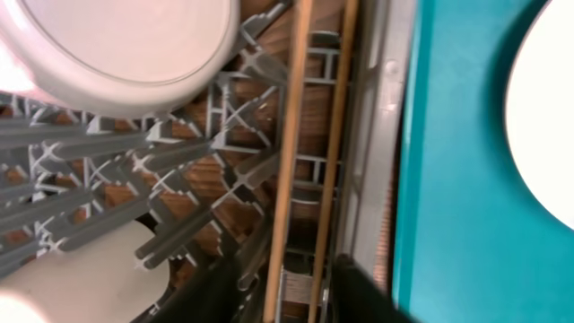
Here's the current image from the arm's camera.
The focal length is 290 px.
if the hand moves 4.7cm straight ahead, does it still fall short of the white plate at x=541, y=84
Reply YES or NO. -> YES.
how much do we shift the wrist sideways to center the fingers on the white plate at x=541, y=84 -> 15.4cm right.
